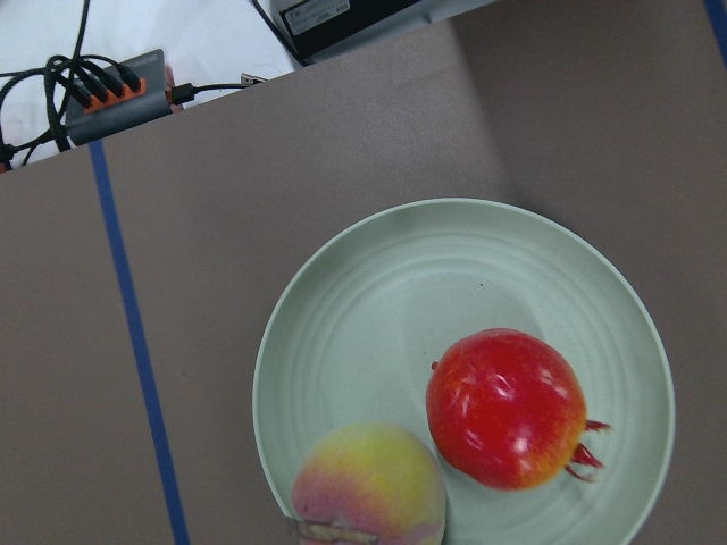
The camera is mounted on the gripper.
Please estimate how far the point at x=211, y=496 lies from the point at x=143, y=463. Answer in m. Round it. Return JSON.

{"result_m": 0.05}

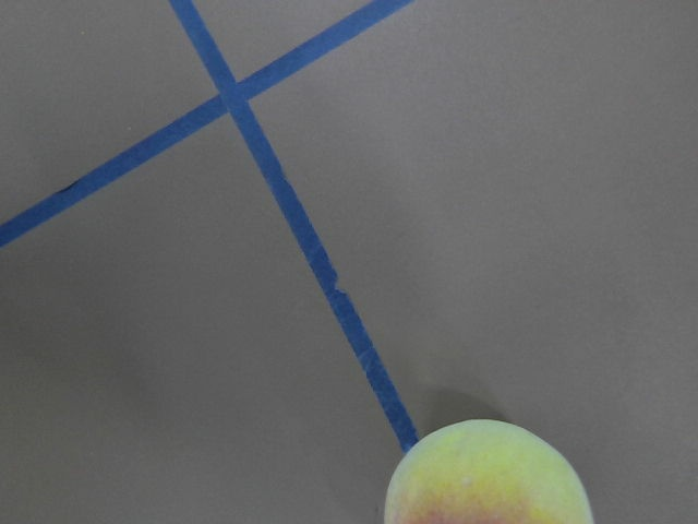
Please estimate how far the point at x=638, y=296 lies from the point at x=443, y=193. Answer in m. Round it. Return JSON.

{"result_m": 0.10}

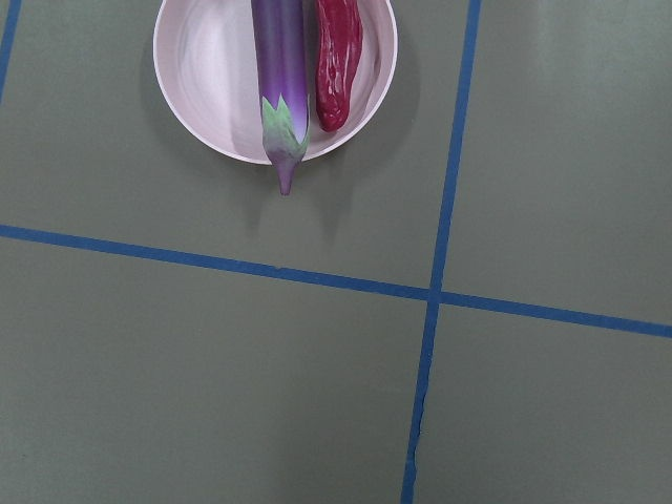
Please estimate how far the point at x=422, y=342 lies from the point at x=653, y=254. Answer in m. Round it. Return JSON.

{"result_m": 0.21}

